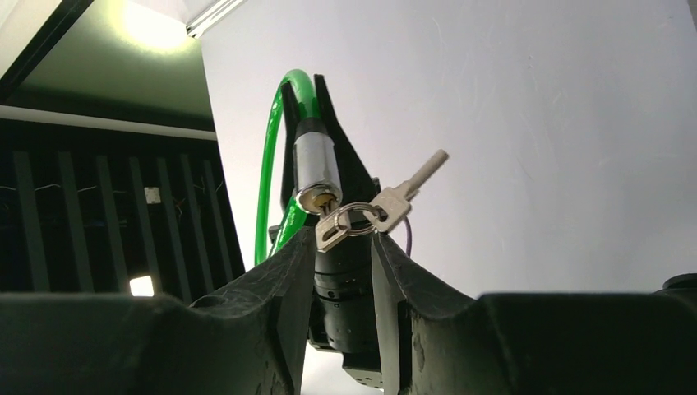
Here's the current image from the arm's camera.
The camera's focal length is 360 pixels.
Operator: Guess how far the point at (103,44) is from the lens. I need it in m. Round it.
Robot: The point at (103,44) sits about 1.3 m away.
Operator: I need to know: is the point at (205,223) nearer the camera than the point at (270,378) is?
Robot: No.
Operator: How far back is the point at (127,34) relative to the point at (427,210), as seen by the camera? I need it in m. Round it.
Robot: About 0.6 m.
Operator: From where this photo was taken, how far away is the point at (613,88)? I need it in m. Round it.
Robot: It's 0.5 m away.
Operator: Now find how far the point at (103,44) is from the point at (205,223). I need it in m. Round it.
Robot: Estimated: 1.0 m.
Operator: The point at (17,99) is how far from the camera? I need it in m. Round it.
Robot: 1.4 m, roughly.
